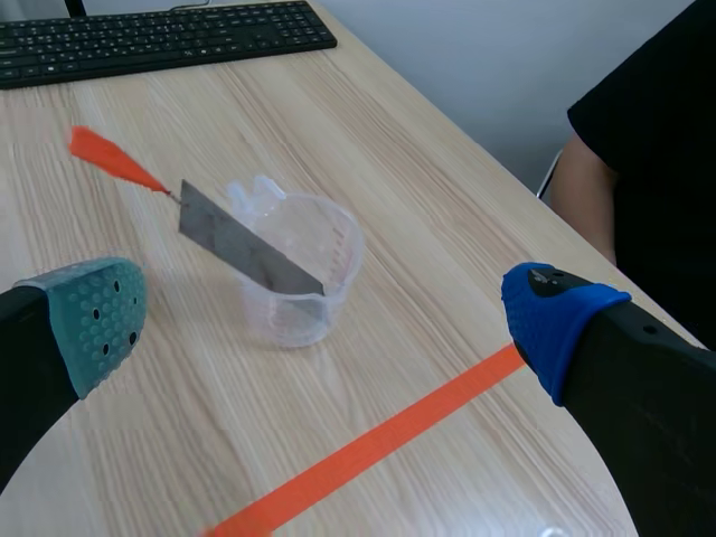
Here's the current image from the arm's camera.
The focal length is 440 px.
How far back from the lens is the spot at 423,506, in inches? 11.2 in
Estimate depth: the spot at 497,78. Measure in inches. 30.2 in
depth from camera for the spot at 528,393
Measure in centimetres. 34.6 cm
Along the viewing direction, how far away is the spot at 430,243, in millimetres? 429 mm
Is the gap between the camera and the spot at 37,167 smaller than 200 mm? no
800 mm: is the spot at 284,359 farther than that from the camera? no
